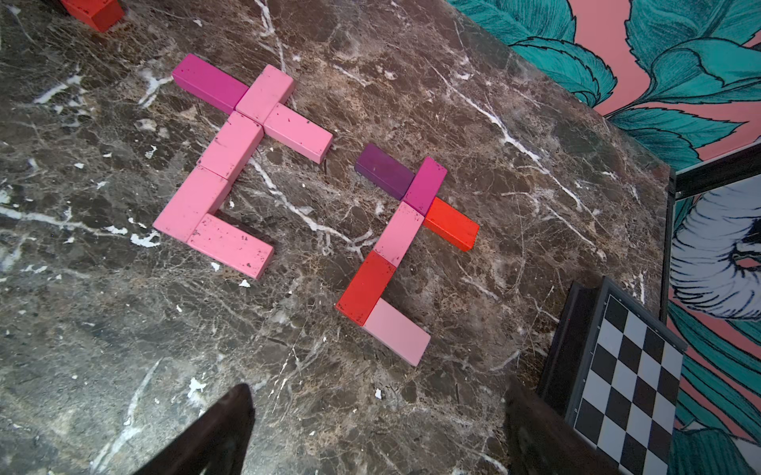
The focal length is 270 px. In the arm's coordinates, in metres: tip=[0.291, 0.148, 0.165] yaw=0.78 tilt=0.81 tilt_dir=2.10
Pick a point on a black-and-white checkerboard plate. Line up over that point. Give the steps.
Black-and-white checkerboard plate: pixel (625, 382)
Spot straight below the gripper: (334, 360)
Gap right in the image ≈ 0.294 m
Gap up in the image ≈ -0.021 m
Image right, in the arm's axes = (cos(yaw), sin(yaw)) = (cos(0.78), sin(0.78)) = (0.711, 0.703)
Image up, in the arm's axes = (-sin(yaw), cos(yaw)) = (-0.703, 0.711)
Move = gap right · image right + gap up · image up = 0.294 · (0.711, 0.703) + (-0.021) · (-0.703, 0.711) = (0.224, 0.192) m
New position = tip + move = (0.291, 0.148) + (0.224, 0.192) = (0.515, 0.340) m
Distance to move = √(0.224² + 0.192²) = 0.295 m
Already lined up (within 0.02 m)? 0.295 ≥ 0.02, so no
